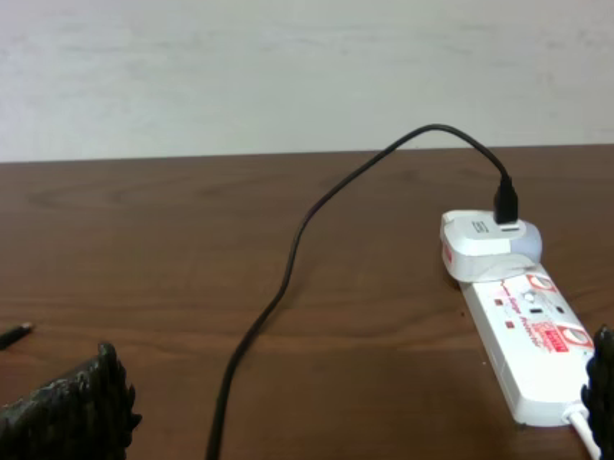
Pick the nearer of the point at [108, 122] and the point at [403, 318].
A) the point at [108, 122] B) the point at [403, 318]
B)
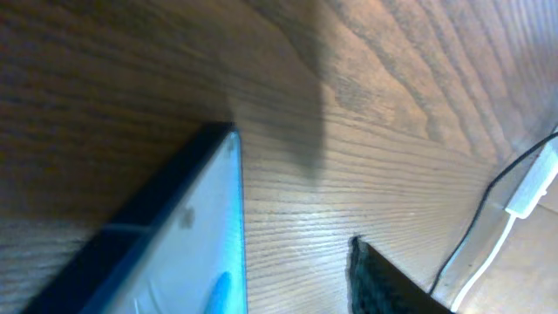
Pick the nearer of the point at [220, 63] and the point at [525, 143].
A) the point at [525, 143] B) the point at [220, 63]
B)
